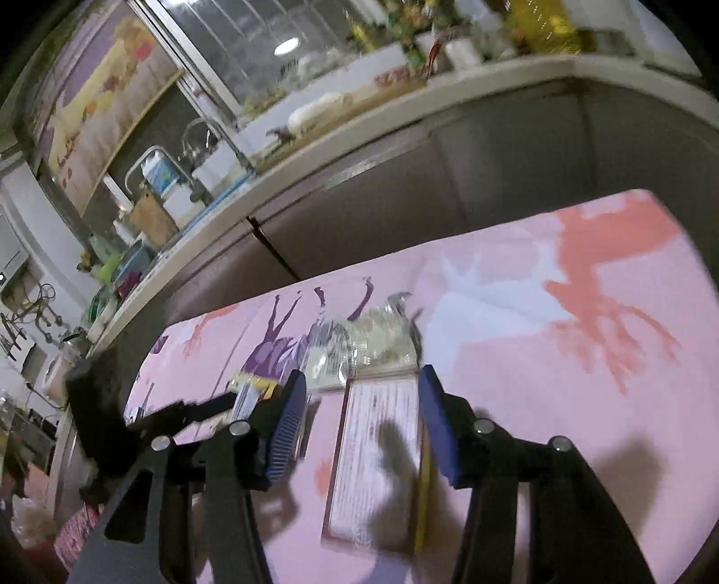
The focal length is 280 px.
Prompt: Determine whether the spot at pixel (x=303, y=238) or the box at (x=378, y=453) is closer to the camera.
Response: The box at (x=378, y=453), I think.

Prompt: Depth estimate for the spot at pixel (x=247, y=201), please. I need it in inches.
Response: Estimated at 18.3 inches.

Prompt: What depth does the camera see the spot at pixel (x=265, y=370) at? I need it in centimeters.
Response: The depth is 28.7 centimeters.

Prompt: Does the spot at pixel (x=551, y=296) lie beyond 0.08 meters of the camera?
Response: Yes.

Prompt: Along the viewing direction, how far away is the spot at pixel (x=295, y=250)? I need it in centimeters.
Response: Close to 55.1 centimeters.

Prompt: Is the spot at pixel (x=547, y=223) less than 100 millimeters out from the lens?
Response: No.

